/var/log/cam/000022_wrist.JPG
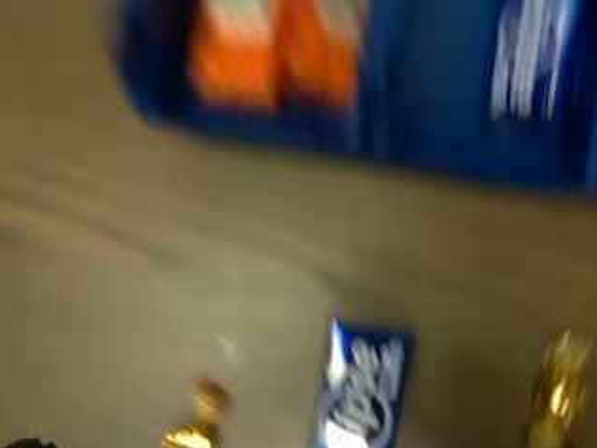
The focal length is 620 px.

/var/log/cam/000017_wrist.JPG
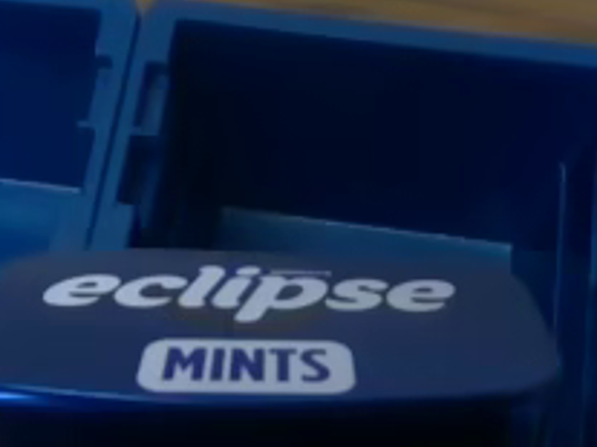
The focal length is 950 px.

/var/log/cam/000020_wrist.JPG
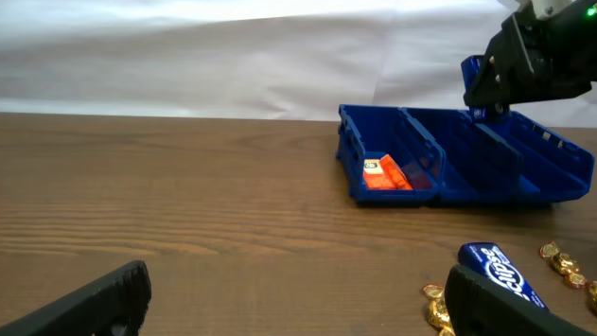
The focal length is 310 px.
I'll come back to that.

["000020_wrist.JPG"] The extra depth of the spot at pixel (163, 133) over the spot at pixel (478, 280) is 0.462 m.
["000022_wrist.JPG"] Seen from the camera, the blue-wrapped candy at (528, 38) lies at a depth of 0.306 m.
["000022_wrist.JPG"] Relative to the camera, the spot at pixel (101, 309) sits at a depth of 0.321 m.
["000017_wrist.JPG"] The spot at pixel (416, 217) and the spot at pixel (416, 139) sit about 0.034 m from each other.
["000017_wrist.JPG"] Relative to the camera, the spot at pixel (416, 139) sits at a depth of 0.215 m.
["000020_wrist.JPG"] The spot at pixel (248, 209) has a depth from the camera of 0.384 m.
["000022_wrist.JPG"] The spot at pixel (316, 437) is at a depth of 0.290 m.
